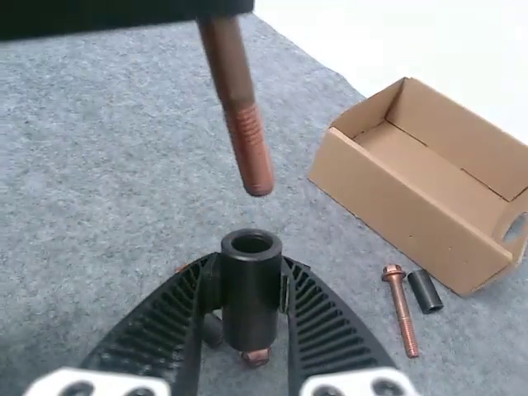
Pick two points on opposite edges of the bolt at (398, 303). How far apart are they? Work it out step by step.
True size ≈ 7.3 cm
Opposite edges: (391, 264), (407, 355)
Apparent size = √((407 - 391)² + (355 - 264)²) = 92 px
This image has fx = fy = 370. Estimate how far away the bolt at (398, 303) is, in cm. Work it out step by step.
Depth = focal length × true size / apparent size = 370 × 7.3 / 92 = 29.4 cm
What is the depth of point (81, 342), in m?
0.243
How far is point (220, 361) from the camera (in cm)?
25.6
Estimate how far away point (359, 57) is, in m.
0.526
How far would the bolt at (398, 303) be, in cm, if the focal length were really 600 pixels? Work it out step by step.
Depth = focal length × true size / apparent size = 600 × 7.3 / 92 = 47.6 cm
